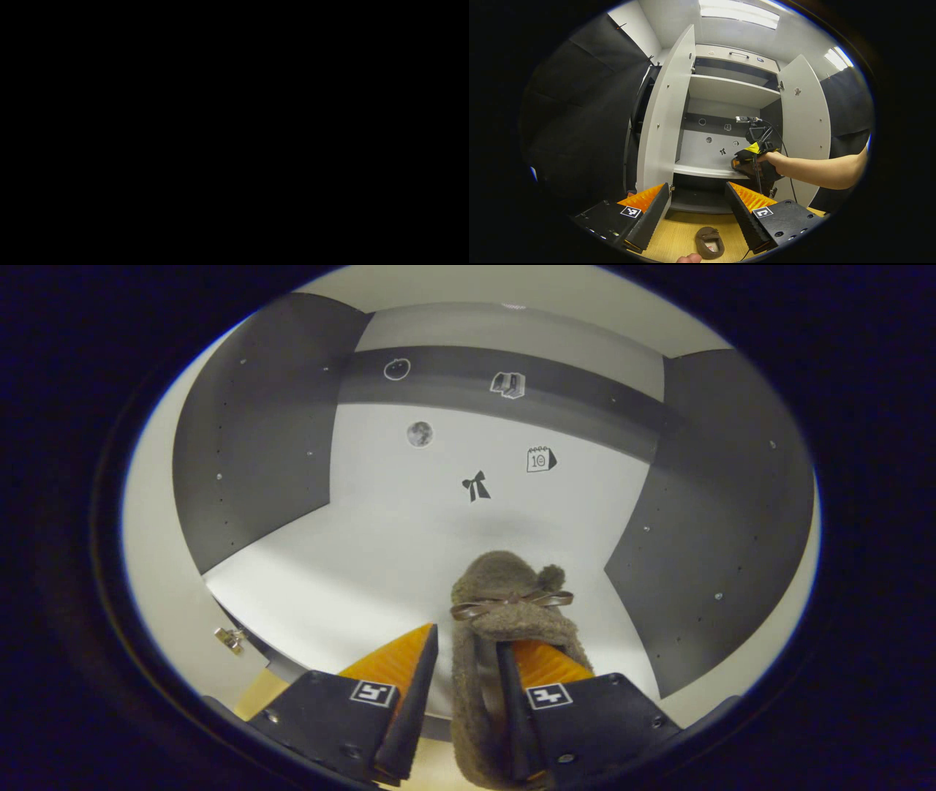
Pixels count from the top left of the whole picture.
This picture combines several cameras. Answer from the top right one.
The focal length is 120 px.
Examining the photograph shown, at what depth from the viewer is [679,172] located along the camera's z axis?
0.43m

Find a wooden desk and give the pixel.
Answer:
(680, 233)

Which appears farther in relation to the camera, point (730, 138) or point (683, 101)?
point (730, 138)

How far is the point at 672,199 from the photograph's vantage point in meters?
0.50

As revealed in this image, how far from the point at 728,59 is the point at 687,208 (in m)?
0.88

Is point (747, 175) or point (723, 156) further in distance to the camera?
point (723, 156)

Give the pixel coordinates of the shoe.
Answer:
(709, 243)

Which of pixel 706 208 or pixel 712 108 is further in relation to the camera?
pixel 712 108

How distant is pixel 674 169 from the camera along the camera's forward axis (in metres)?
0.43

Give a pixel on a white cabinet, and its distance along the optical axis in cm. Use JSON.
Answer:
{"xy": [724, 95], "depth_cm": 64.9}

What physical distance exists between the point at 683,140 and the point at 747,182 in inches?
20.16

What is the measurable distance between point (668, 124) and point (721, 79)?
14.79 inches

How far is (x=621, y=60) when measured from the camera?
1.928 ft

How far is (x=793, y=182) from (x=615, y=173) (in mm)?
1166

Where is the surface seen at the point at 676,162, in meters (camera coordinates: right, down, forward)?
(-0.140, 0.182, 0.604)

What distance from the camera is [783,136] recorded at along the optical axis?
1.490ft

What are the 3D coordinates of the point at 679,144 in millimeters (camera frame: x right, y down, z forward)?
(-123, 73, 634)

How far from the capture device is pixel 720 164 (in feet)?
2.38

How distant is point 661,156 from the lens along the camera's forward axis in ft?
0.85

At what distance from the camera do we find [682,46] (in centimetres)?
23.6
